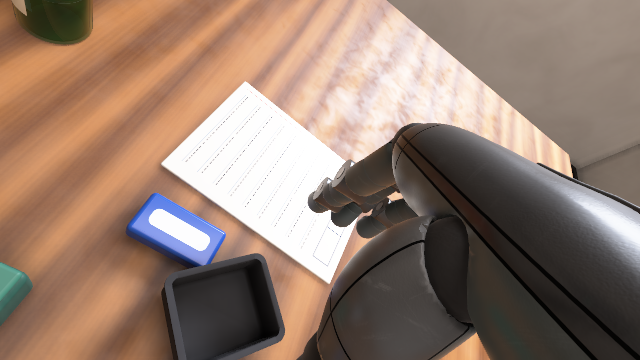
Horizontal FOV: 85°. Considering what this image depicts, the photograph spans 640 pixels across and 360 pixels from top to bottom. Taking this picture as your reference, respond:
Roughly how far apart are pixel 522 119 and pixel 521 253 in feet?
3.323

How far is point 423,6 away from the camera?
214.3 centimetres

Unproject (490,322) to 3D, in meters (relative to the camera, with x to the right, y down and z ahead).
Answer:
(0.033, 0.028, 0.068)

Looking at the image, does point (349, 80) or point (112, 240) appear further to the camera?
point (349, 80)

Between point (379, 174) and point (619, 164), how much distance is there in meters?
3.047

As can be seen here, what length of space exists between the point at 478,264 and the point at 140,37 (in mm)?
492

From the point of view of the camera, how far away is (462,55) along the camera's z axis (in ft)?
7.534

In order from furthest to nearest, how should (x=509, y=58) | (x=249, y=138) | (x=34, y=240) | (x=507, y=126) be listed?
(x=509, y=58) > (x=507, y=126) > (x=249, y=138) > (x=34, y=240)

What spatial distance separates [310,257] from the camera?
428 millimetres

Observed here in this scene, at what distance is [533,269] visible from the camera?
0.063 m

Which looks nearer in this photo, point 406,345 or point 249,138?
point 406,345

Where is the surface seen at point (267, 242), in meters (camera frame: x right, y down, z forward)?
(-0.062, 0.073, 0.412)

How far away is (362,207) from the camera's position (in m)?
0.235

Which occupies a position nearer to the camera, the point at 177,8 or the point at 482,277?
the point at 482,277

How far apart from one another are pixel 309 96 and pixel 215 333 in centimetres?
36.2

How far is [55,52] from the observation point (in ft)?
1.249

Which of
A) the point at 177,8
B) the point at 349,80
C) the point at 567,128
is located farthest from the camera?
the point at 567,128

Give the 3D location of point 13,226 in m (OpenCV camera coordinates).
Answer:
(-0.262, 0.040, 0.300)

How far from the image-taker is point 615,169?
2428mm

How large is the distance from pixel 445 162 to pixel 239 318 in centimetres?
31.6

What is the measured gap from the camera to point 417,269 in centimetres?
8.4

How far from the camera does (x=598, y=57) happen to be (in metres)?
2.063

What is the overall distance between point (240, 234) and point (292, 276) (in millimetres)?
78
